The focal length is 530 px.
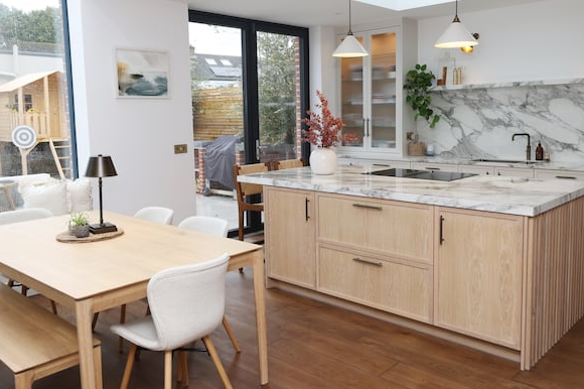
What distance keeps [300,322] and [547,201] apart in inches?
69.6

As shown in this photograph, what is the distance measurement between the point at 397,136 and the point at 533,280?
367 cm

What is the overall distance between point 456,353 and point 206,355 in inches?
58.5

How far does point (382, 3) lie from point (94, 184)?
341 cm

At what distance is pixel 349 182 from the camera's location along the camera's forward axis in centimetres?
378

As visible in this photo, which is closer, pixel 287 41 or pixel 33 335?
pixel 33 335

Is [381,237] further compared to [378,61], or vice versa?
[378,61]

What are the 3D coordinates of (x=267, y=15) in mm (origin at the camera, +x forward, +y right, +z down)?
(5817, -272, -1979)

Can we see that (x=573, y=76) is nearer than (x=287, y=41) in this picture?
Yes

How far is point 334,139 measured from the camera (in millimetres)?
4210

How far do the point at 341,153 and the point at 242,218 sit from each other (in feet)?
7.04

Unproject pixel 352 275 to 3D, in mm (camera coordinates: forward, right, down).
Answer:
(3702, 424, 561)

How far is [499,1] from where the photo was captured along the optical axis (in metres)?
5.22

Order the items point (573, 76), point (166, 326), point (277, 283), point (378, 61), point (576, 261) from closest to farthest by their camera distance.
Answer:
point (166, 326) → point (576, 261) → point (277, 283) → point (573, 76) → point (378, 61)

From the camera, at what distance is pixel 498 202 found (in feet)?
9.41

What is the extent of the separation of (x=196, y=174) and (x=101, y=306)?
3.82 meters

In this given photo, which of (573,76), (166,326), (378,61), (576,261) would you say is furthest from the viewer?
(378,61)

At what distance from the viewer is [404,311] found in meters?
3.42

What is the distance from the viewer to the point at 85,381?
216 centimetres

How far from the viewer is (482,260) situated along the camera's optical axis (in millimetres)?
2980

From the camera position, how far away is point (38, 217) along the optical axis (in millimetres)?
3818

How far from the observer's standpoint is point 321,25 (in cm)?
648

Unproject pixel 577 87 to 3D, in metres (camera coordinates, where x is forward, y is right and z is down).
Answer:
(5.19, 2.86, -1.07)
